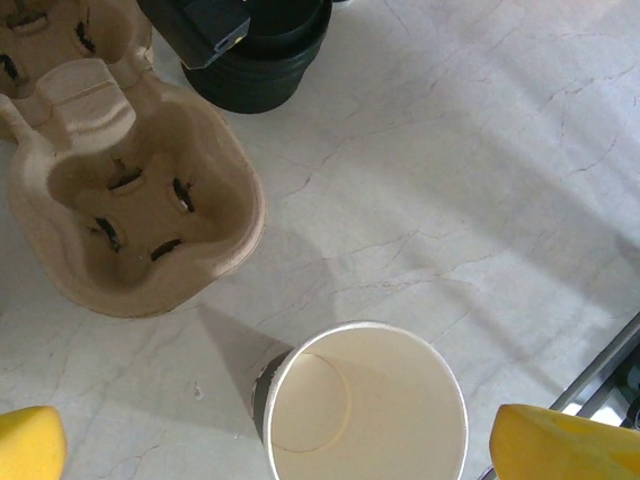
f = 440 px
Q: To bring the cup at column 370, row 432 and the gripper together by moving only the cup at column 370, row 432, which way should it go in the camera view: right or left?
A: left
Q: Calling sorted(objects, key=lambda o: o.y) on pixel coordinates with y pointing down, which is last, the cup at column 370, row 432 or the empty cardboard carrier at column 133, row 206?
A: the cup
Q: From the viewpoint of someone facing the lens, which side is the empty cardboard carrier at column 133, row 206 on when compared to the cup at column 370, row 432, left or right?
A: right
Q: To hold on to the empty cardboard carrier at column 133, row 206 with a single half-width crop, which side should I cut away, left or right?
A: right
